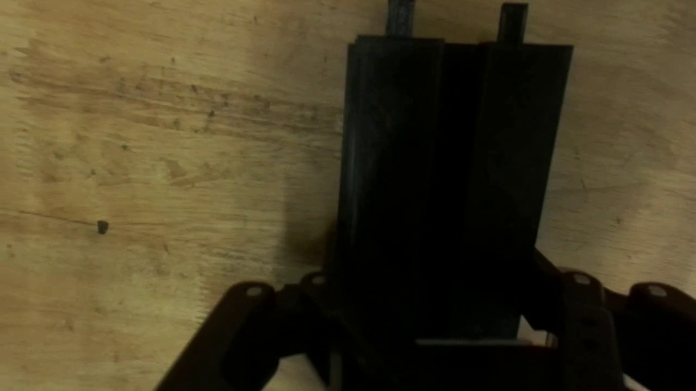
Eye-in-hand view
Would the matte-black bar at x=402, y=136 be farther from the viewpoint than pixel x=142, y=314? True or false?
False
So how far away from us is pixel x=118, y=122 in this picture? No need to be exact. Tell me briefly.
Seen from the camera, pixel x=118, y=122 lies at a depth of 0.16 meters.
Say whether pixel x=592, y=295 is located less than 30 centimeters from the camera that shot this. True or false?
True
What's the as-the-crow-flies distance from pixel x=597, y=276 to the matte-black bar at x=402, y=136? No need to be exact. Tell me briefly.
Going straight from pixel x=597, y=276 to the matte-black bar at x=402, y=136 covers 0.13 meters.
